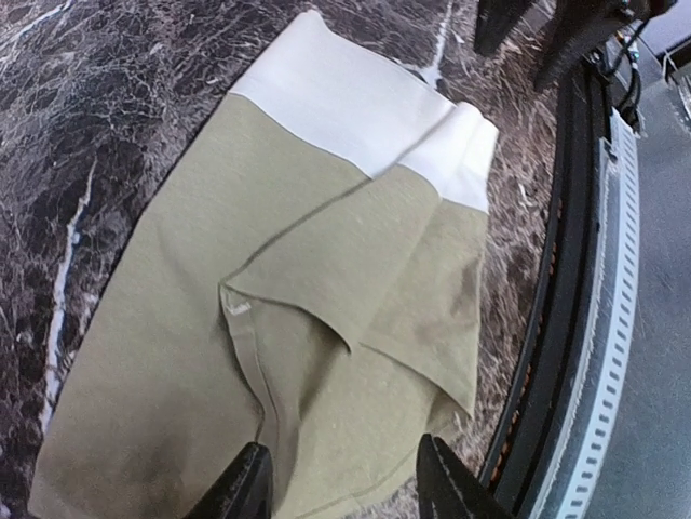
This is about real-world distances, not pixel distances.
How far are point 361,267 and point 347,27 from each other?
15.1cm

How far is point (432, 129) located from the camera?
194mm

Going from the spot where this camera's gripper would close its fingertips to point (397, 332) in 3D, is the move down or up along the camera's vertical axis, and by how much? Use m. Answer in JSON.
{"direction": "up", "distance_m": 0.021}

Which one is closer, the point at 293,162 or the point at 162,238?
the point at 162,238

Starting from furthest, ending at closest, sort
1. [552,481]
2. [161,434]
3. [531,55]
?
[531,55] > [552,481] > [161,434]

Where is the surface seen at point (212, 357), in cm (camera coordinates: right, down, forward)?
(-5.1, 3.9, 14.3)

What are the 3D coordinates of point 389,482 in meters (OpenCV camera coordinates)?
(0.025, 0.105, 0.154)

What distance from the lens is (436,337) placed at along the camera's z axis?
16.3 centimetres

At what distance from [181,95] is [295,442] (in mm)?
169

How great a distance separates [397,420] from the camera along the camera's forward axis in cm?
16.1

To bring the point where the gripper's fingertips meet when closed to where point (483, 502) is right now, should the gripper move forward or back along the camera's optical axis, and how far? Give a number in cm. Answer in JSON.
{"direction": "back", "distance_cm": 3.4}

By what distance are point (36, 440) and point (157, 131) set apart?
5.94 inches

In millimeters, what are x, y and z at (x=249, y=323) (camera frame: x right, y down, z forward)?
(-35, 26, 148)

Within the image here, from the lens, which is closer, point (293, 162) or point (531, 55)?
point (293, 162)

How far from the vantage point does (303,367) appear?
153mm

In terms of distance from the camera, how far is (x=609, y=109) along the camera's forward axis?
0.29 m

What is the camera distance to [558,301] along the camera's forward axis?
20.9 cm

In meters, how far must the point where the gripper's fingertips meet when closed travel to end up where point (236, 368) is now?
0.07

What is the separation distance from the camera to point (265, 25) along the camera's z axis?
0.18 meters

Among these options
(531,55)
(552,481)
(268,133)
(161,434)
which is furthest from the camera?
(531,55)

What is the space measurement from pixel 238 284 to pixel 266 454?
0.246 ft

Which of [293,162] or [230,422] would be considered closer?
[230,422]

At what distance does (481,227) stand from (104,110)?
198 mm

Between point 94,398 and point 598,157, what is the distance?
381 mm

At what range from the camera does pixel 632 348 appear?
0.23 metres

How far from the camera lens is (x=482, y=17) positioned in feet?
0.45

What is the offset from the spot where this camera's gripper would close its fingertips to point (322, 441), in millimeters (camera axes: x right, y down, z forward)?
(-9, 25, 57)
